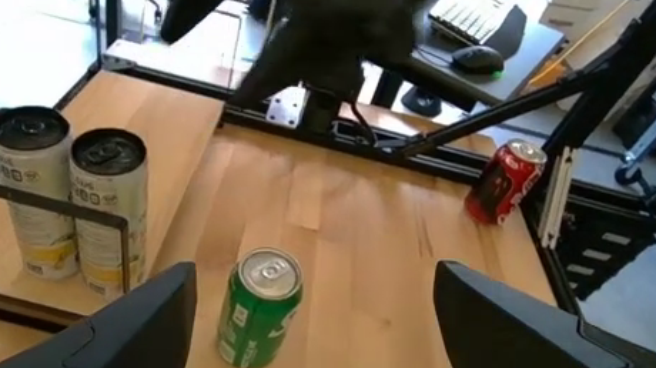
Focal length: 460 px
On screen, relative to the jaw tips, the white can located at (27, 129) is higher.
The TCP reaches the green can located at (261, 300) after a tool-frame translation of 0.6 inches to the left, 5.7 inches down and 8.8 inches forward.
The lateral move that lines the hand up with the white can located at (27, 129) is 7.4 inches to the left.
